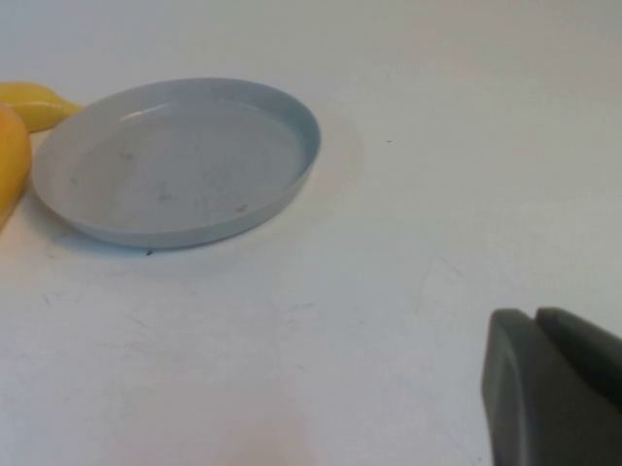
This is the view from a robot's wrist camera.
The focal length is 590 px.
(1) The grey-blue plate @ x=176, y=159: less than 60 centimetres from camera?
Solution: Yes.
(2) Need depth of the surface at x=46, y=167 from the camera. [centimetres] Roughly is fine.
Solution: 40 centimetres.
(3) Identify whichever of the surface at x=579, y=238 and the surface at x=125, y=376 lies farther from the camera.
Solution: The surface at x=579, y=238.
